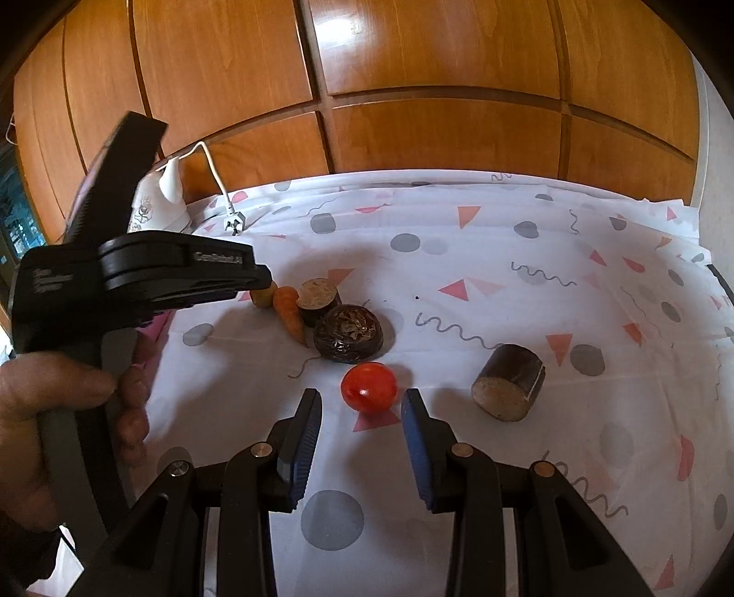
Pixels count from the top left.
So between the dark wrinkled ball and the red tomato at pixel (369, 388), which one is the smaller item in reality? -> the red tomato
With respect to the camera, is the kiwi moved farther or closer when it's brought to the red tomato at pixel (369, 388)? -> closer
The red tomato at pixel (369, 388) doesn't move, so does the carrot have to travel farther from the camera or closer to the camera to get to it? -> closer
